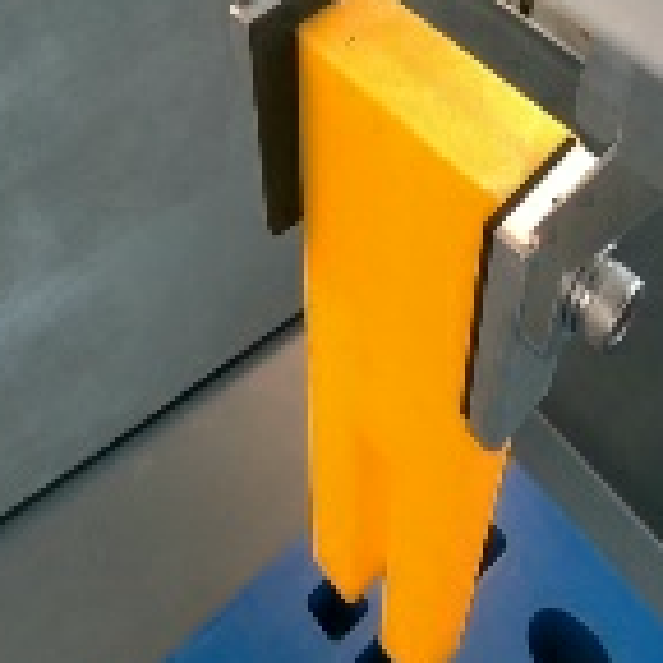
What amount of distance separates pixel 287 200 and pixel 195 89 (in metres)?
0.340

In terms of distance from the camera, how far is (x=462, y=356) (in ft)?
0.456

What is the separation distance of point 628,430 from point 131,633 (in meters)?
0.291

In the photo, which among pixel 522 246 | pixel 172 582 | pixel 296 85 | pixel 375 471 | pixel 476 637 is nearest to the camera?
pixel 522 246

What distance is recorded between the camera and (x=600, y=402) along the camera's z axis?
41.9 cm

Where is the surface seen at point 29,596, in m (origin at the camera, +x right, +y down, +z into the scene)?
(-0.163, 0.108, 0.385)

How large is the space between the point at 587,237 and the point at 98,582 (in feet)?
1.137

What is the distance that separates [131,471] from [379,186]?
32.8 cm

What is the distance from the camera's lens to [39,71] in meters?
0.437

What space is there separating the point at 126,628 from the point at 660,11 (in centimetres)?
36.3

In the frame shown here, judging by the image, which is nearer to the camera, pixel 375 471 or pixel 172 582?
pixel 375 471

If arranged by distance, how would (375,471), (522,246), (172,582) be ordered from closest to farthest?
(522,246) → (375,471) → (172,582)

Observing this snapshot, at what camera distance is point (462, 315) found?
0.133 meters

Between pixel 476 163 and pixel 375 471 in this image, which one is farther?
pixel 375 471

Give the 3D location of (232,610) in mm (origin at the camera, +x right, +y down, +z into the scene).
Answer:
(-46, 97, 326)

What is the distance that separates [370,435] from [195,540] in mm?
249

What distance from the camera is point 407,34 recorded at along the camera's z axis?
0.448 feet

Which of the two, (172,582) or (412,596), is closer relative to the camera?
(412,596)

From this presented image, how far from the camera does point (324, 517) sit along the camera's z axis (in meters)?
0.221

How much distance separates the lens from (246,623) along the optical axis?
1.059ft

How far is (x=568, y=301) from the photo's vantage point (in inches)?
4.37

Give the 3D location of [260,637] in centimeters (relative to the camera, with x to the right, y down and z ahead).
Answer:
(-3.2, 10.4, 31.9)

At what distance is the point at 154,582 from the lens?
389 millimetres
